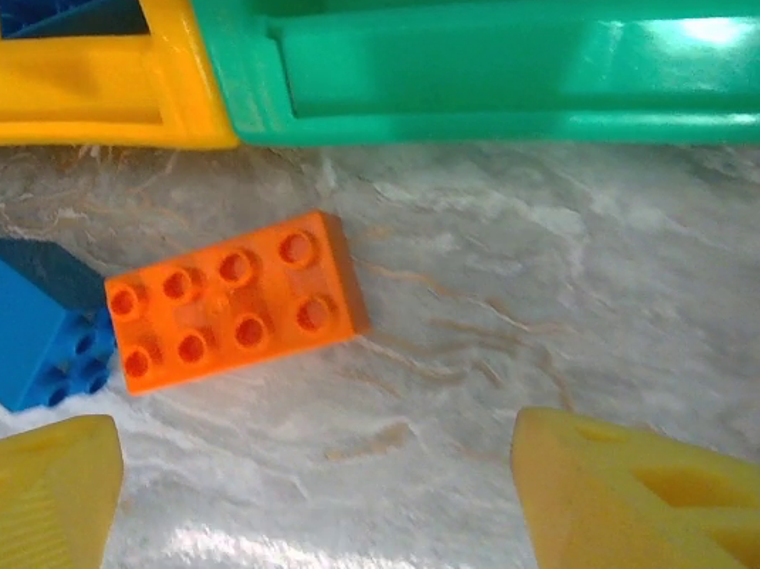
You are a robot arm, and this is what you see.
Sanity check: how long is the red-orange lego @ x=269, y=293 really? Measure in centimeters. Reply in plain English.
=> Approximately 6.4 cm.
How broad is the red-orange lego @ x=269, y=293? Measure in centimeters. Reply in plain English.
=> Around 3.1 cm across.
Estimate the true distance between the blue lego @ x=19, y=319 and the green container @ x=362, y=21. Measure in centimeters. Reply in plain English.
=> Around 11.1 cm, point to point.
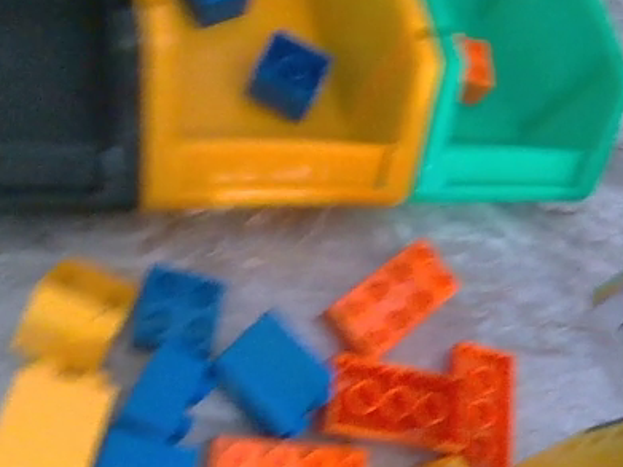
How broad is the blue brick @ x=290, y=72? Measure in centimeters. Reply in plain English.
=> Around 3.2 cm across.
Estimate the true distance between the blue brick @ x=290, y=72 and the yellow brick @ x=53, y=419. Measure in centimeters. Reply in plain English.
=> Around 19.2 cm, point to point.
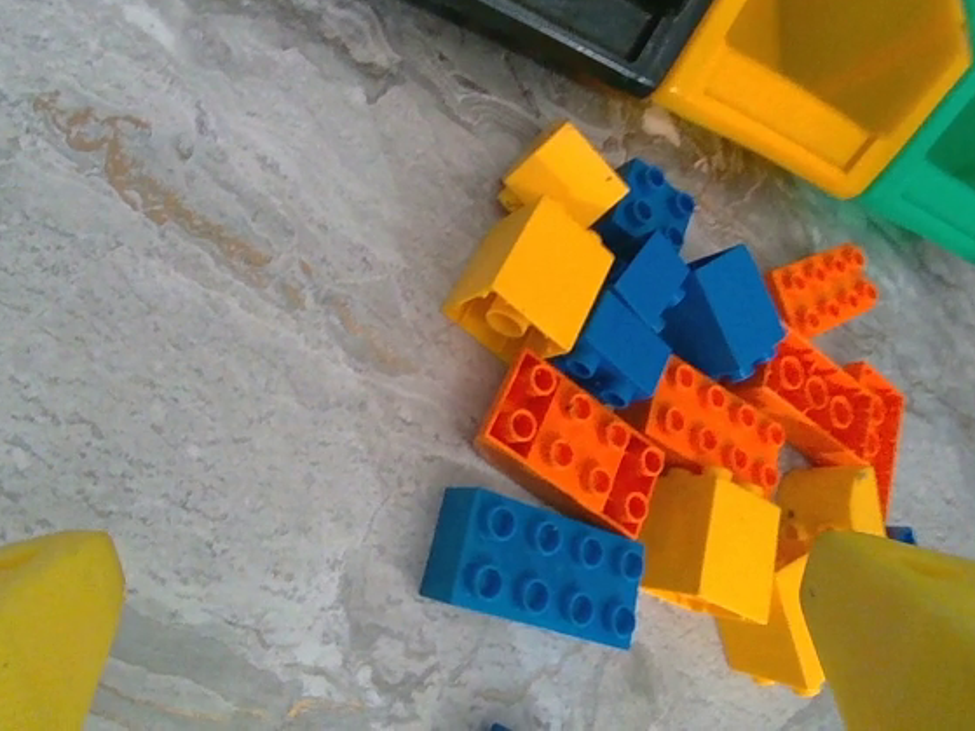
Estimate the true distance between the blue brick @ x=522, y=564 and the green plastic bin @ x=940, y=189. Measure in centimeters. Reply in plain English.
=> Around 26.9 cm, point to point.
